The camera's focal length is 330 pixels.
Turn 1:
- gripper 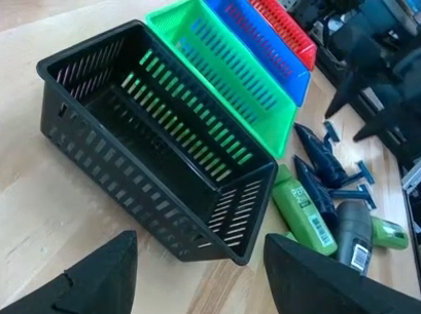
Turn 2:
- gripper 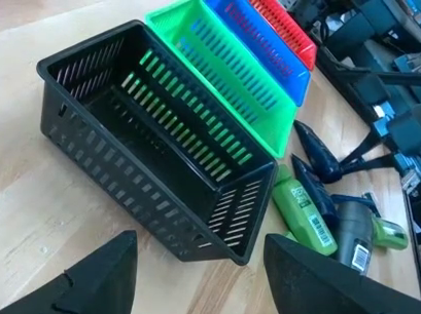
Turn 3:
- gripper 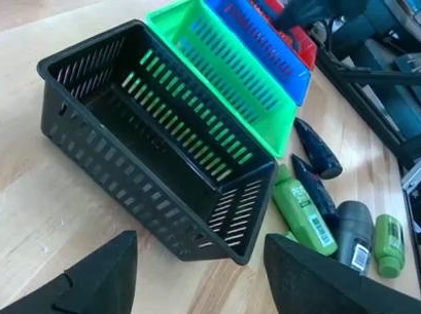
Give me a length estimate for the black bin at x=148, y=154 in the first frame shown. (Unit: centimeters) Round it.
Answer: 16
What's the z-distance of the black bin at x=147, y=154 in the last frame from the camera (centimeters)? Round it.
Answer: 27
